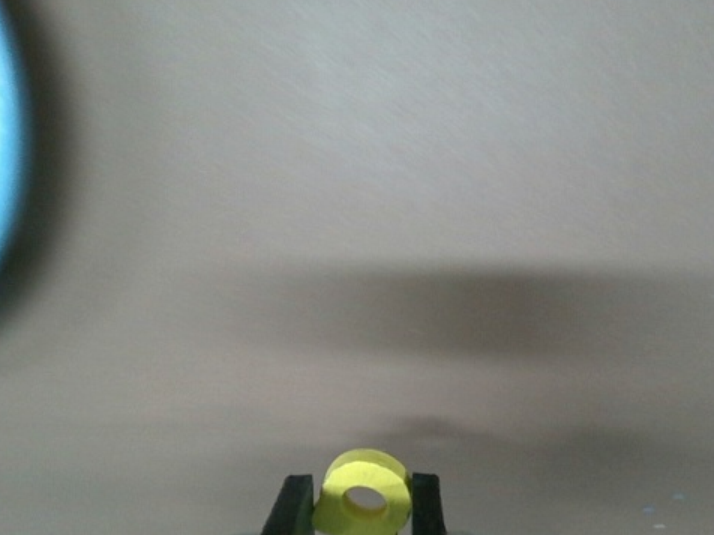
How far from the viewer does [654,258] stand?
19.1 cm

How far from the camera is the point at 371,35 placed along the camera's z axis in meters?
0.196

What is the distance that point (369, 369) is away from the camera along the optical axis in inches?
8.34

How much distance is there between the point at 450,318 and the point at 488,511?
0.250ft

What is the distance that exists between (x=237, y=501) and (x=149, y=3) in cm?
18.5

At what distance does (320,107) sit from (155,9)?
6.6 centimetres

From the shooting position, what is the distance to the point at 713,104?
0.596ft

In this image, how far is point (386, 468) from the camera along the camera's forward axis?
15.2cm

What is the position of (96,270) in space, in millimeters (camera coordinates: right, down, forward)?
(-96, 1, 222)

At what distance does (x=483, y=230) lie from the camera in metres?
0.199

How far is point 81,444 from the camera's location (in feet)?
0.768

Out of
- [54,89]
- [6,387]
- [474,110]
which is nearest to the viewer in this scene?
[474,110]

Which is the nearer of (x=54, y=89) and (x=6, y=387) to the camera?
(x=54, y=89)

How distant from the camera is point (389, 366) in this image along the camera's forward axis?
21.0 cm

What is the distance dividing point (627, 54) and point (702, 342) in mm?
101

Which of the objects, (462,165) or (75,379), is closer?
(462,165)

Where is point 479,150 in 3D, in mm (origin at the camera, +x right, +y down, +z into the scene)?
(41, -39, 196)

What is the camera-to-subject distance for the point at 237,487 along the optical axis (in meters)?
0.227

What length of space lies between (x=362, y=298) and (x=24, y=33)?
150 mm

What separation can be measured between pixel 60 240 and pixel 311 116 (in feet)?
0.343

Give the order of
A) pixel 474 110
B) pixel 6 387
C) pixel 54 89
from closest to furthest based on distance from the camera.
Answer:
1. pixel 474 110
2. pixel 54 89
3. pixel 6 387

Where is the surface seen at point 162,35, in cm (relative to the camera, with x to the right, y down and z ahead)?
(-6.6, -8.0, 20.7)

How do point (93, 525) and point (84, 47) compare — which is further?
point (93, 525)
